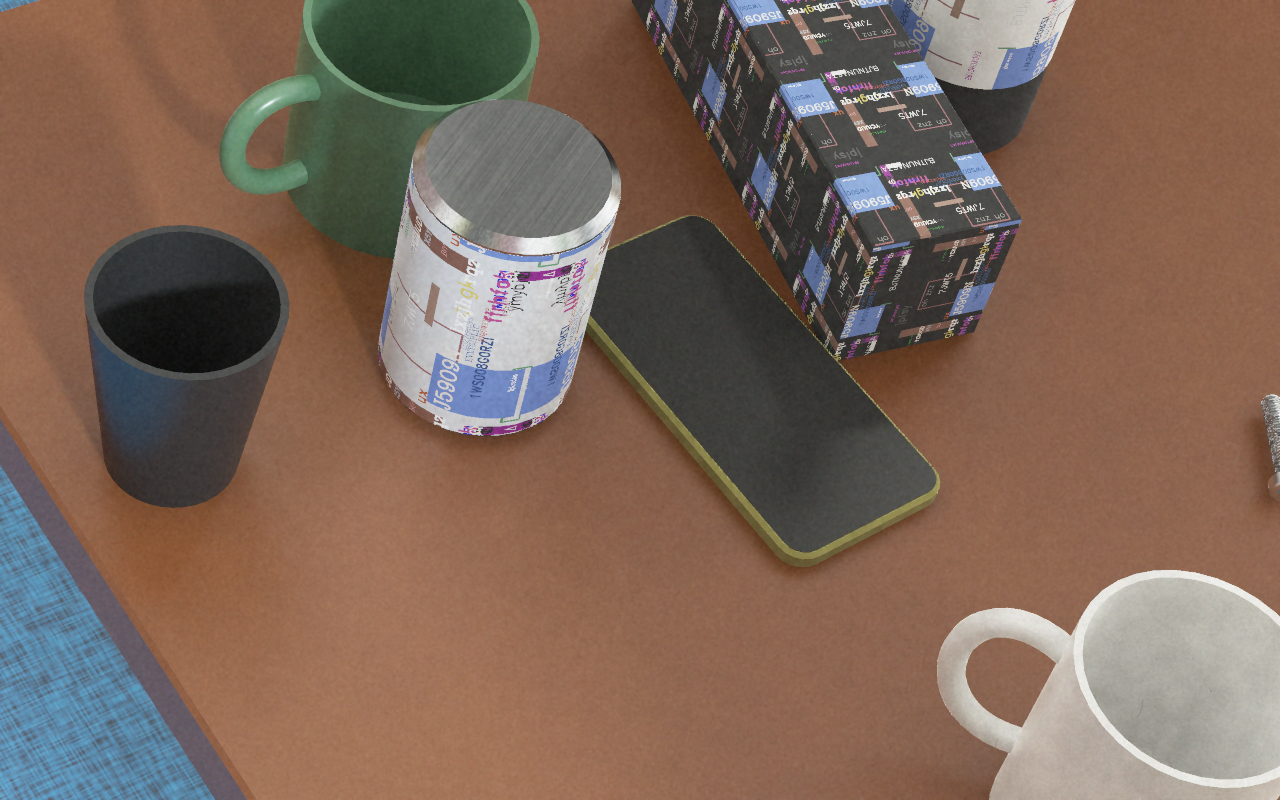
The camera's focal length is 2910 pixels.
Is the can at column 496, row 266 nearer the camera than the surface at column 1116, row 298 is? yes
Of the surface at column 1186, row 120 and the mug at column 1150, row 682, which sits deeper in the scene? the surface at column 1186, row 120
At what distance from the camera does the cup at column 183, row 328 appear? approximately 1.031 m
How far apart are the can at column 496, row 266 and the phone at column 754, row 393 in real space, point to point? approximately 0.147 m
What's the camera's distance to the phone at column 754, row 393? approximately 1.105 m
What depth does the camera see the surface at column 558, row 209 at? approximately 1.005 m
